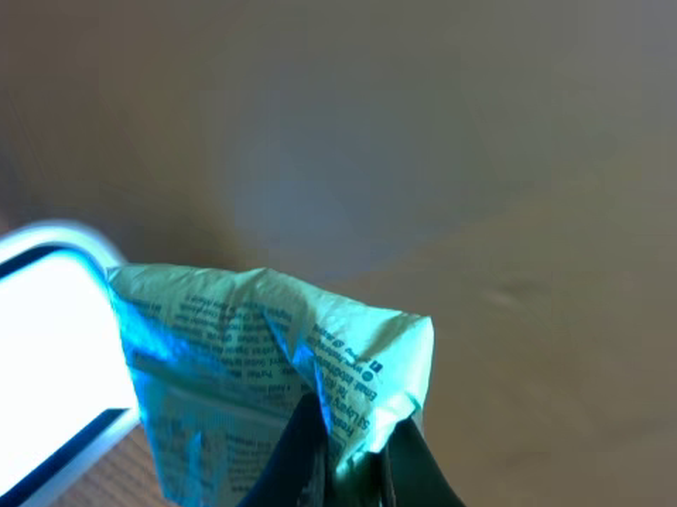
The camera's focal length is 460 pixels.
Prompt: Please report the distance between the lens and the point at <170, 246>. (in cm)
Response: 25.8 cm

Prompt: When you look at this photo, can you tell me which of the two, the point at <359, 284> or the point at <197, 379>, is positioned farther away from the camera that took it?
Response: the point at <359, 284>

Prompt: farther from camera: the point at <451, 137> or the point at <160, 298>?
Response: the point at <451, 137>

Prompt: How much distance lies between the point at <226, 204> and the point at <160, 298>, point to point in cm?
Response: 13.1 cm

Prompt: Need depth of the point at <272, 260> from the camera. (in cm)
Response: 24.2 cm

